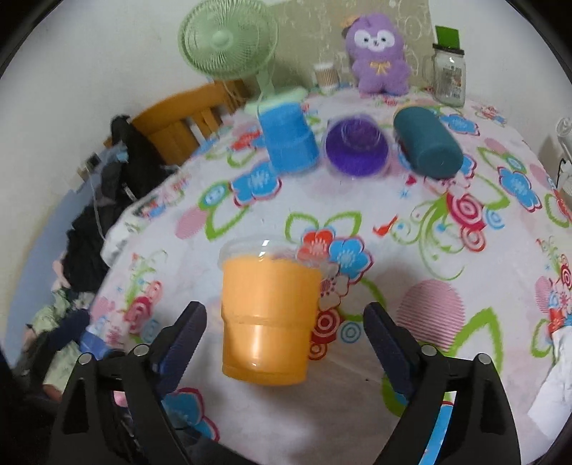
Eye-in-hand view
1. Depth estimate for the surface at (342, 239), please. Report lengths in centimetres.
19.7 cm
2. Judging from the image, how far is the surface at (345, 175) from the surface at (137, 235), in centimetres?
33.6 cm
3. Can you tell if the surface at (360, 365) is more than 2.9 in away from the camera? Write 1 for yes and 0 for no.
1
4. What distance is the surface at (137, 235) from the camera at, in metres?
0.315 m
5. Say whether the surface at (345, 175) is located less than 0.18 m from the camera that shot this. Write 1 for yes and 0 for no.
0
